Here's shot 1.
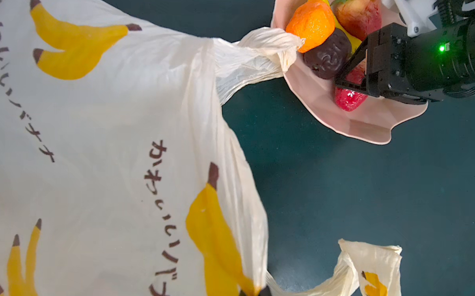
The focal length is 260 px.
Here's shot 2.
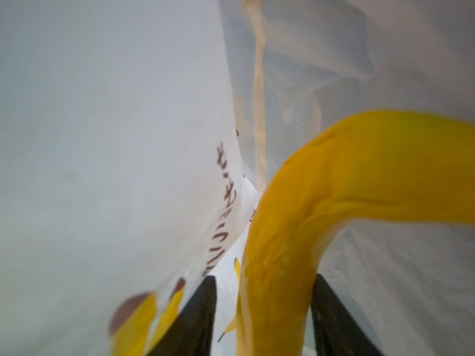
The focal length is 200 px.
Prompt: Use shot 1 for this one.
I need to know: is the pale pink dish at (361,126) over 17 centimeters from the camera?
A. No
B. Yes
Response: B

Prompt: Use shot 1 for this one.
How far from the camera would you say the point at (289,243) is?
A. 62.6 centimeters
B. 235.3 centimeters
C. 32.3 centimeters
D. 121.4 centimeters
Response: C

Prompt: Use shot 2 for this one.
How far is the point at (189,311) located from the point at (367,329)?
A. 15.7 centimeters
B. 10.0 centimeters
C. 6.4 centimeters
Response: A

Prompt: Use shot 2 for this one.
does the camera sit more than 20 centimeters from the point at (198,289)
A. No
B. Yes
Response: A

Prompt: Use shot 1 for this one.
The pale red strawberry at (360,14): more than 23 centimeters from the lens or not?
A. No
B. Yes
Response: B

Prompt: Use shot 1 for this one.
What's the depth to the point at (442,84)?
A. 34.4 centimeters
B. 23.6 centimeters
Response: B

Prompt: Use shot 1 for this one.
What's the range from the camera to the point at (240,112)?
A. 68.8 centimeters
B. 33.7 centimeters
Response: B

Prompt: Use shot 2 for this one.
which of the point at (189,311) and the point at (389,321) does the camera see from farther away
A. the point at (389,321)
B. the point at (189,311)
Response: A

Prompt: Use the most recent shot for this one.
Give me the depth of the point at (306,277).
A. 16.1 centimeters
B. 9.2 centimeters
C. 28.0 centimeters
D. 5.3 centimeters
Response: B

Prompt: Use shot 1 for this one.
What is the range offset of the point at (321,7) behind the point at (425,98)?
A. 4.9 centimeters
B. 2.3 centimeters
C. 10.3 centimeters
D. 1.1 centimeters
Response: A

